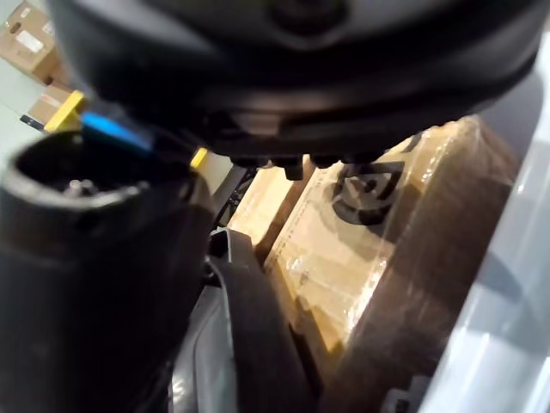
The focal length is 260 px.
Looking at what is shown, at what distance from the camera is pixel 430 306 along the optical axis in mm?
120

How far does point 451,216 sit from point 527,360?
60 millimetres

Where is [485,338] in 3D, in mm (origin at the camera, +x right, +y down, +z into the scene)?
(69, 43, 87)

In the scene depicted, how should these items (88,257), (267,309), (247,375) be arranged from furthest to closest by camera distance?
(267,309)
(247,375)
(88,257)

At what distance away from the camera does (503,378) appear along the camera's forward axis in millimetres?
81

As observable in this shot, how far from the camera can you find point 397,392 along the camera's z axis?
0.103 meters

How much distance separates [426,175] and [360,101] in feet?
0.278

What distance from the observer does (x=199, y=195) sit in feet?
0.198

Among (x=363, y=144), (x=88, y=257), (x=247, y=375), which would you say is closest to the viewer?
(x=88, y=257)

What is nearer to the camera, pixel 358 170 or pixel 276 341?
pixel 276 341

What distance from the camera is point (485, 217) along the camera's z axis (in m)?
0.123

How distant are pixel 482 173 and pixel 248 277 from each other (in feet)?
0.415

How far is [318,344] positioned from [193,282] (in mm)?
89

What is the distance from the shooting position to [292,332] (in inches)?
5.57

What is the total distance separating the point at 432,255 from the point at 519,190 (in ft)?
0.136

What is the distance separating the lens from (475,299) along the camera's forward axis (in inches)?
3.66

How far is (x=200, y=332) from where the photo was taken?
0.384 ft

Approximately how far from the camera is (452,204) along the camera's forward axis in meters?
0.120

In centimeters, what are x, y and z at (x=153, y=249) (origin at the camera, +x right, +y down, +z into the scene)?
(-2.5, 0.8, 5.1)

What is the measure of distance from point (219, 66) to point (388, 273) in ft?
0.351

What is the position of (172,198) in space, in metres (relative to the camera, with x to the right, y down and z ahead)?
(-0.022, -0.003, 0.053)

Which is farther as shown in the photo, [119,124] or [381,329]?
[381,329]

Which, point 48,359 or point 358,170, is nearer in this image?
point 48,359
